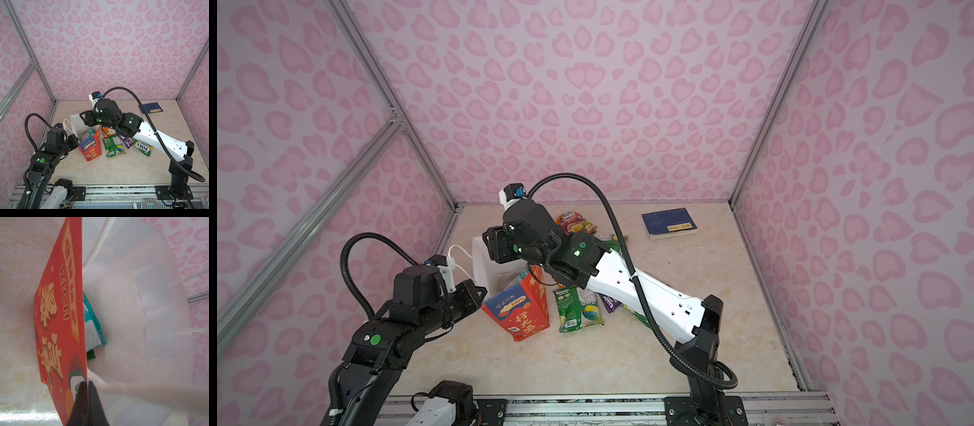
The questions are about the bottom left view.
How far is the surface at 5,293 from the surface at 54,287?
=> 0.220 m
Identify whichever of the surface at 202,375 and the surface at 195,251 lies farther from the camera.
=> the surface at 202,375
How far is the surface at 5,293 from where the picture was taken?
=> 0.249 m
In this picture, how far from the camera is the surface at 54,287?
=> 0.126 m
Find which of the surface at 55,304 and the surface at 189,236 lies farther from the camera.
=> the surface at 189,236
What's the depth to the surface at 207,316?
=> 0.828 m
